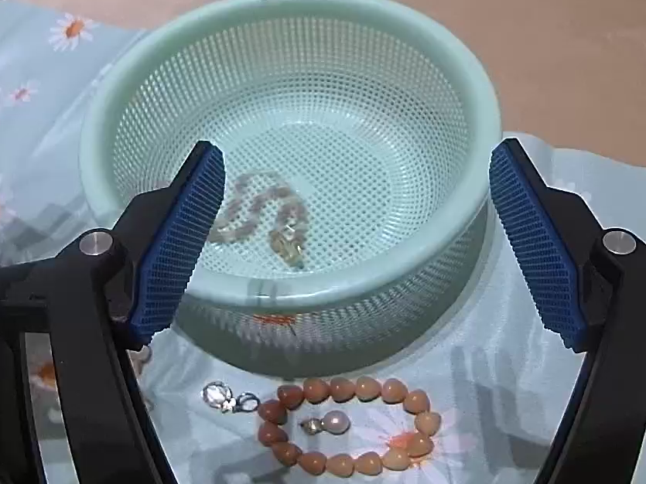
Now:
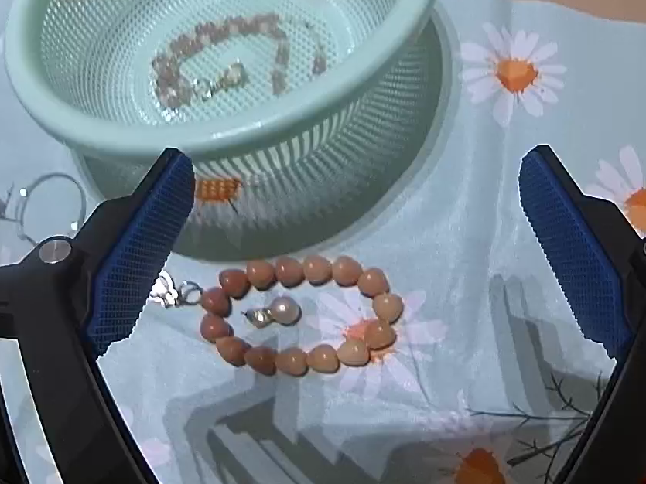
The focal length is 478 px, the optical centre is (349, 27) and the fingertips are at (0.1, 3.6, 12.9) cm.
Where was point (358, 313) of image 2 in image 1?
[401, 427]
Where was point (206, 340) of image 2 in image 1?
[262, 444]
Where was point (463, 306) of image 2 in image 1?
[492, 424]
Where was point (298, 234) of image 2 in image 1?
[350, 357]
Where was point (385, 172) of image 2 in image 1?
[432, 307]
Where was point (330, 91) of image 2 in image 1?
[402, 263]
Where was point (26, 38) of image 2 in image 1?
[101, 148]
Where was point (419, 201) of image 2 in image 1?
[461, 334]
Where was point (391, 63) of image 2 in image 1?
[461, 234]
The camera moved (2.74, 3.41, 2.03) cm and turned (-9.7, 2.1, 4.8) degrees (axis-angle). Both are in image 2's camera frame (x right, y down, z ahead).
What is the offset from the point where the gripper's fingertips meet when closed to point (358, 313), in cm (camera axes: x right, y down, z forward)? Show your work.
In image 1: (401, 427)
Lens distortion: too large to triangulate
Estimated depth ≈ 16.5 cm
Right of the camera ≈ 0.4 cm
Down from the camera ≈ 11.4 cm
From the fingertips = (right, down, depth) - fingertips = (0.4, 11.4, 16.5) - (0.1, 3.6, 12.9) = (0.3, 7.8, 3.6) cm
Between the fingers? no
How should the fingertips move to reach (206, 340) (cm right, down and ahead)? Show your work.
In image 1: (262, 444)
Lens distortion: too large to triangulate
Estimated depth ≈ 15.5 cm
Right of the camera ≈ -5.7 cm
Down from the camera ≈ 12.6 cm
From the fingertips = (right, down, depth) - fingertips = (-5.7, 12.6, 15.5) - (0.1, 3.6, 12.9) = (-5.8, 9.0, 2.6) cm
Between the fingers? no
